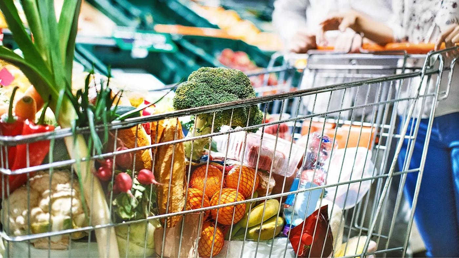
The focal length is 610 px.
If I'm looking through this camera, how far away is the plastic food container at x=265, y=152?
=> 1.36 meters
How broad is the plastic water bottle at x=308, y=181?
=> 0.07 meters
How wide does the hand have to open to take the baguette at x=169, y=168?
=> 0.06 meters
